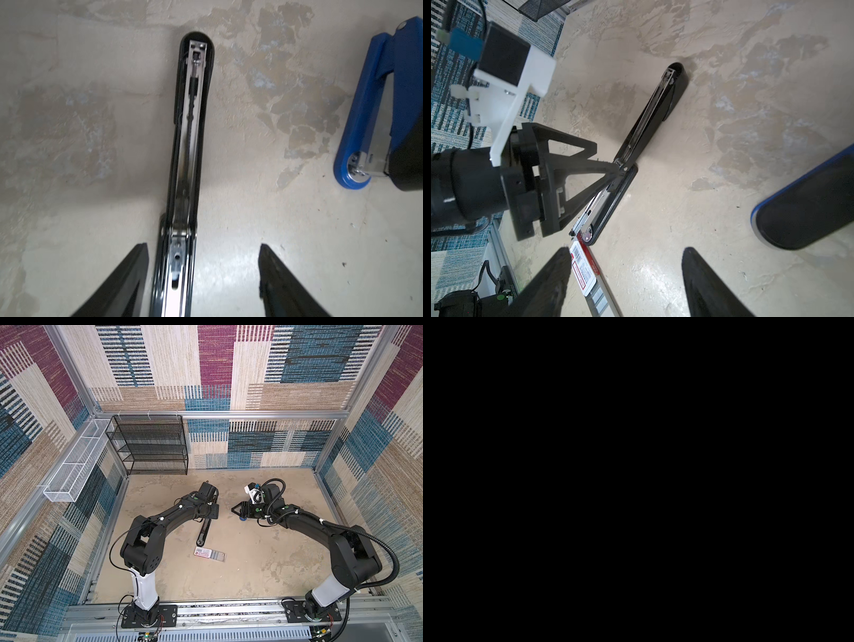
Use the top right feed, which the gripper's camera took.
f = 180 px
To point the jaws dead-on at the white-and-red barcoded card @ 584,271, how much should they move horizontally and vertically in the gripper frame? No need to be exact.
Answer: 6 cm left and 19 cm down to line up with the white-and-red barcoded card @ 584,271.
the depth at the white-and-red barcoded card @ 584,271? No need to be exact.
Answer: Looks like 28 cm.
